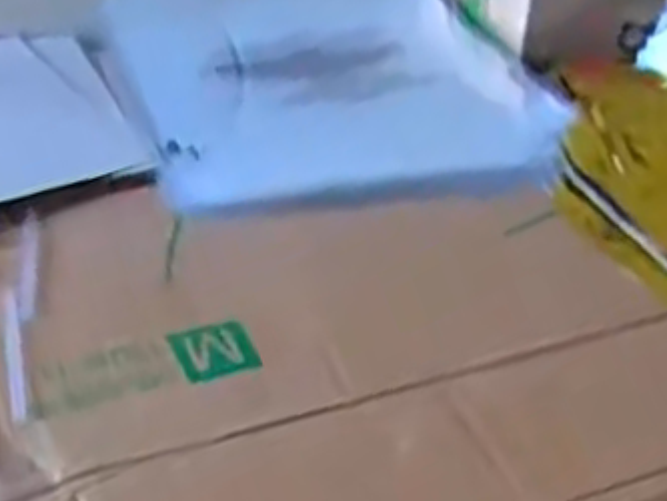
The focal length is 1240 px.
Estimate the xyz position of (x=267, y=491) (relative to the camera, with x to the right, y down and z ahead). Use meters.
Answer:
(-0.025, 0.092, 0.474)

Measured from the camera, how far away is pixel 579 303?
0.574 m

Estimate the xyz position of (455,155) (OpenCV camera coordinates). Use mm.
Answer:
(66, -51, 663)

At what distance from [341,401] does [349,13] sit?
36.1 centimetres

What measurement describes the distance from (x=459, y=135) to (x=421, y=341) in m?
0.177

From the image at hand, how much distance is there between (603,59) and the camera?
0.755 meters

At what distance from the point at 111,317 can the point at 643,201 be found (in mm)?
278

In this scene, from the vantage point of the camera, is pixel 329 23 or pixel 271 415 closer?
pixel 271 415

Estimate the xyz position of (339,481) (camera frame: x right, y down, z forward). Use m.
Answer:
(0.002, 0.089, 0.479)

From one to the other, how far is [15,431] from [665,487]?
0.846 feet

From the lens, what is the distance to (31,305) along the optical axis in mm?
551

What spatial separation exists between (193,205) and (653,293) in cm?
22.7

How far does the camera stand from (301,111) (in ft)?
2.303

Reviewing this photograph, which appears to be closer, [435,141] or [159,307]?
[159,307]

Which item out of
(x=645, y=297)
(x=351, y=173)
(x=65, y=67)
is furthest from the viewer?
(x=65, y=67)

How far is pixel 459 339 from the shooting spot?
0.548 metres

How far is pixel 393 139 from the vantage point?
67.6 centimetres

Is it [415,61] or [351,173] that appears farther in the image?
[415,61]

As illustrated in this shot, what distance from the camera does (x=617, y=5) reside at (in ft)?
2.455

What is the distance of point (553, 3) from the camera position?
28.92 inches

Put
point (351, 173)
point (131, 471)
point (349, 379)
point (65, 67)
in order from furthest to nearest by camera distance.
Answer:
point (65, 67) > point (351, 173) > point (349, 379) > point (131, 471)

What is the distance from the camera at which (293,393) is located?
513 mm

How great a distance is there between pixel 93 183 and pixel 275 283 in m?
0.123
